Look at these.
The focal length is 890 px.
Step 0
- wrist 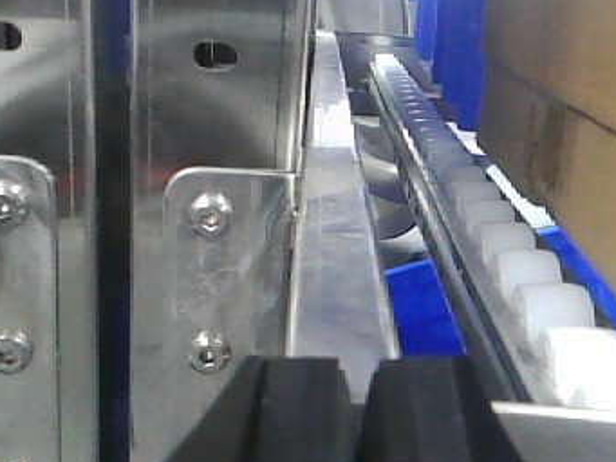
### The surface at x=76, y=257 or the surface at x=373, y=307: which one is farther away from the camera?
The surface at x=76, y=257

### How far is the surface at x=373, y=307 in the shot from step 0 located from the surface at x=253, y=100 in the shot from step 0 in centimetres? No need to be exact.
About 8 centimetres

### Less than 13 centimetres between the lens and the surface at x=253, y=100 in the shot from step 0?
No

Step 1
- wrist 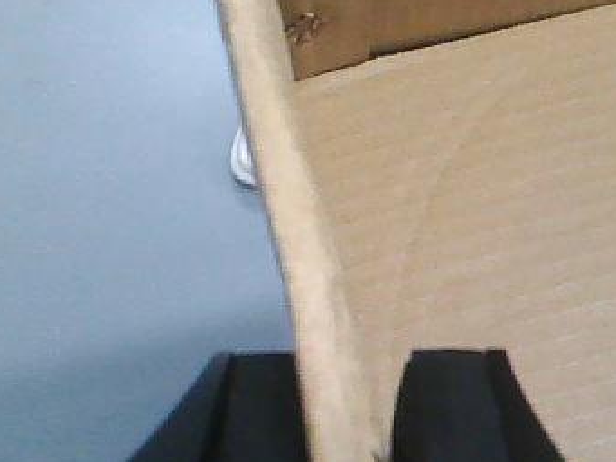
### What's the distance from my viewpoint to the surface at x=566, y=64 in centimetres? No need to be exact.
About 32 centimetres

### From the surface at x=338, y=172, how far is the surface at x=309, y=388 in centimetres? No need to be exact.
About 21 centimetres

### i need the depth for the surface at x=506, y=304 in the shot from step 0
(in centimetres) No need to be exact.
About 30 centimetres

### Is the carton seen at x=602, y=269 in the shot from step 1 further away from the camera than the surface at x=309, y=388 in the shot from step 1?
Yes

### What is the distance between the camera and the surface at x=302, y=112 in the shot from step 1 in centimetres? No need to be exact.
About 31 centimetres

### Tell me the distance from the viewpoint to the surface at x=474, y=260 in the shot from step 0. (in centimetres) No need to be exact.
About 35 centimetres

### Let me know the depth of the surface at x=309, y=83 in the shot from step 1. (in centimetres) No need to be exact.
About 32 centimetres

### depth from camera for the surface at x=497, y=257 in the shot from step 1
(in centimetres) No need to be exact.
About 29 centimetres

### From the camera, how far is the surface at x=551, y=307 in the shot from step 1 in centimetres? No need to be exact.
About 29 centimetres

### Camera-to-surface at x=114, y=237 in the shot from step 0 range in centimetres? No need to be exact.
About 27 centimetres

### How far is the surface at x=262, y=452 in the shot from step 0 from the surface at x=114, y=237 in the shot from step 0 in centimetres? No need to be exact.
About 20 centimetres

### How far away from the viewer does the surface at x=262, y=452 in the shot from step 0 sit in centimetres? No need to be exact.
About 9 centimetres

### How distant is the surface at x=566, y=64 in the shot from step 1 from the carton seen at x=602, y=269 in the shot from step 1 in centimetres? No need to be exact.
About 8 centimetres

